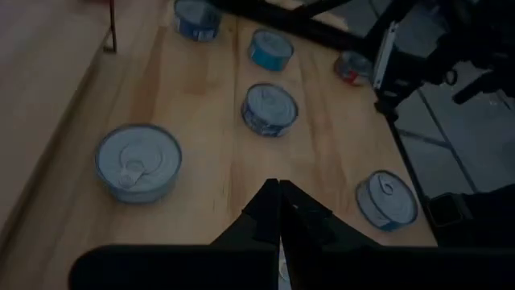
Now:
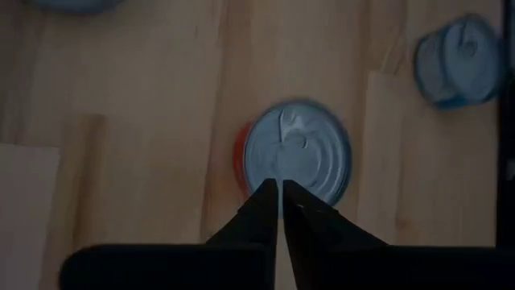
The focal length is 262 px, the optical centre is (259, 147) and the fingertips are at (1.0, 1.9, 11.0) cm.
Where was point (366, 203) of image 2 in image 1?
out of view
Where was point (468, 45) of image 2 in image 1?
[386, 186]
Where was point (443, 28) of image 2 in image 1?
[368, 178]
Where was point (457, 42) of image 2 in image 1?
[378, 185]
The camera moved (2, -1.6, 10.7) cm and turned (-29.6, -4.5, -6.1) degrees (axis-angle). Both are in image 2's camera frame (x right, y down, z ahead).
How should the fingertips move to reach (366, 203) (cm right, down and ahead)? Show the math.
In image 1: out of view, so can't triangulate
Depth by eye ≈ 23.8 cm
Right of the camera = (x - centre x) × depth / focal length = (366 - 259) × 23.8 / 262 = 9.7 cm
Down from the camera = (y - centre y) × depth / focal length = (203 - 147) × 23.8 / 262 = 5.1 cm
From the fingertips = (right, down, depth) - fingertips = (9.7, 5.1, 23.8) - (1.0, 1.9, 11.0) = (8.7, 3.2, 12.8) cm
Would the fingertips close on that exact spot? no
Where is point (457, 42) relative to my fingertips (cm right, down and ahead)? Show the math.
In image 1: (378, 185)
Lens distortion: small
Corrected for the turn = (378, 185) rotated by (29.6, 4.5, 6.1) degrees = (413, 59)
Parallax in x = 413 - 457 = -44 px
Pixels from centre = 413 - 259 = 154 px
Depth = (focal length × move right - pixels from centre × move ahead) / parallax = (262 × 2 - 154 × 10.7) / (-44) = (524 - 1647.8) / (-44) = -1123.8 / (-44) = 25.5 cm
Right of the camera ≈ 19.5 cm
Down from the camera ≈ -10.3 cm
From the fingertips = (right, down, depth) - fingertips = (19.5, -10.3, 25.5) - (1.0, 1.9, 11.0) = (18.5, -12.2, 14.5) cm
Would the fingertips close on that exact spot? no
